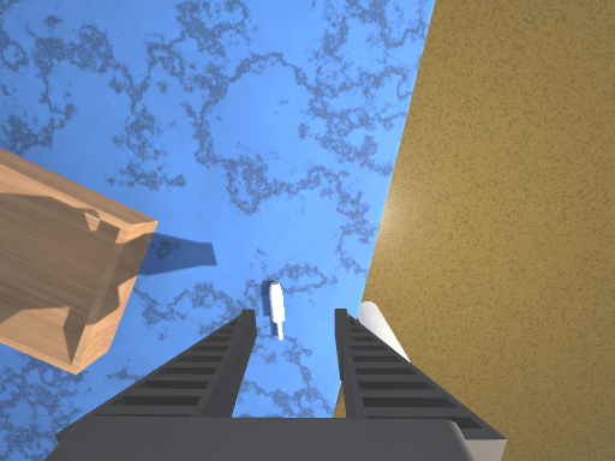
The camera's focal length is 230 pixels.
**Tell me the gap between the fingertips and the plug at (x=276, y=306). Round it. Say it as you would aloud.**
eight centimetres

**Which one, up or down in the camera frame, makes the tool point straight at the point at (x=198, y=107)?**
up

**What move do the gripper fingers need, in their own frame, to reach the point at (x=377, y=93)? Round it. Say it as you would aloud.**
right: six centimetres, up: twelve centimetres, forward: ten centimetres

